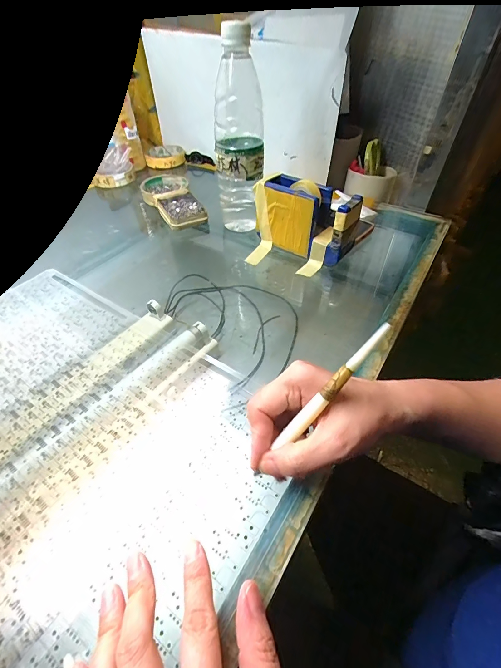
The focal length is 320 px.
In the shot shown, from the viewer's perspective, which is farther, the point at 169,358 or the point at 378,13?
the point at 378,13

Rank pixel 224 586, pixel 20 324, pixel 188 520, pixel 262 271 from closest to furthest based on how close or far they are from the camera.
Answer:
1. pixel 224 586
2. pixel 188 520
3. pixel 20 324
4. pixel 262 271

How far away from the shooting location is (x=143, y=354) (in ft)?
1.040

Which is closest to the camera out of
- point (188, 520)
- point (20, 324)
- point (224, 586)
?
point (224, 586)

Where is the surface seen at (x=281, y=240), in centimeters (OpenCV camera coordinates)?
(4.3, -12.9, 43.8)

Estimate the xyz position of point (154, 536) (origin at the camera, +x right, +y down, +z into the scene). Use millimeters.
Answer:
(-64, 134, 208)

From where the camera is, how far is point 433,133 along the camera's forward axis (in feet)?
1.811

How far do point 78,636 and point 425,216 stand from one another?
24.44 inches

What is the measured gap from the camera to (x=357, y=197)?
0.374 m

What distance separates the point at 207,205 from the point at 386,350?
1.971 ft

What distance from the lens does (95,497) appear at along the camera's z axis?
225 mm

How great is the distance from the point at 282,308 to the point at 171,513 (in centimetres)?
43.4

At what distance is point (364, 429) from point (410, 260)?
477 mm

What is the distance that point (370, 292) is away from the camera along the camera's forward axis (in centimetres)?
65.2

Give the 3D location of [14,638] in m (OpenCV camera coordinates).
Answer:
(-0.132, 0.170, 0.176)

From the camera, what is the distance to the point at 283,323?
572 millimetres

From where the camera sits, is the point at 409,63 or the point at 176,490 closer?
the point at 176,490

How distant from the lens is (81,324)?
13.78 inches

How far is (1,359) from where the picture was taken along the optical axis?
0.317 meters

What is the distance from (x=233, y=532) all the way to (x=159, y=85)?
790mm

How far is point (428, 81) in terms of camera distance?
48.2 centimetres

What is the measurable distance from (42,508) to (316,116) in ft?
1.994
